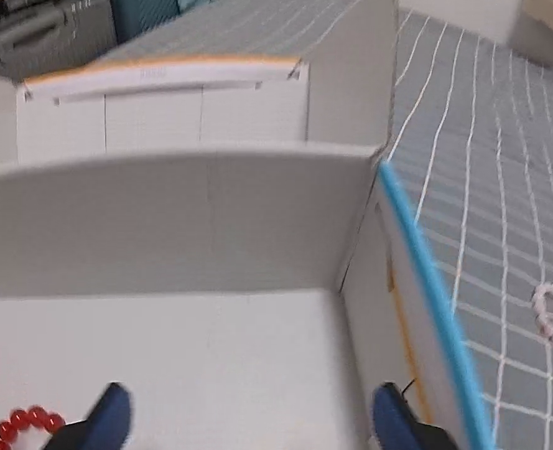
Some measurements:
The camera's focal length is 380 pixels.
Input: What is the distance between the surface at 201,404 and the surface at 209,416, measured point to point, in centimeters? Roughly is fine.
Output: 1
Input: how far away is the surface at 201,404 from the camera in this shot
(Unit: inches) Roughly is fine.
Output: 8
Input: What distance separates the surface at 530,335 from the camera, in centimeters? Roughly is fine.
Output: 27
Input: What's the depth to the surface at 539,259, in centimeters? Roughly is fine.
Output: 34
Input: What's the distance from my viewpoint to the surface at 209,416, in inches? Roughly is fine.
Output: 8
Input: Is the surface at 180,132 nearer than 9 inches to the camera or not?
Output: no
